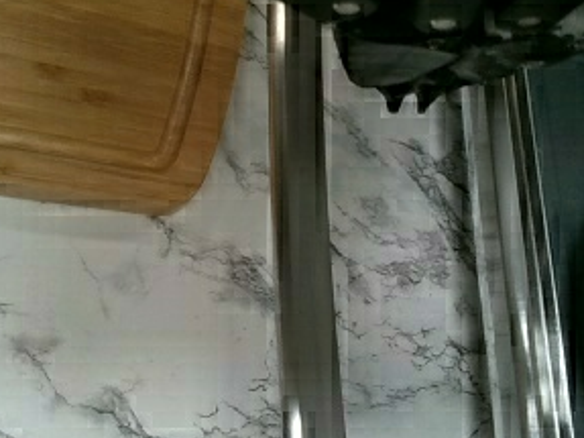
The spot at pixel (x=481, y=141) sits 33.5cm from the camera.
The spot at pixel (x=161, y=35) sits 28.7cm from the camera.
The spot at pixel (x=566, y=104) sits 35.3cm from the camera.
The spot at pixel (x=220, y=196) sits 30.3cm from the camera.
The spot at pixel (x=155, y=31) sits 28.7cm from the camera.
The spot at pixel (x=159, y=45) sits 28.6cm from the camera.
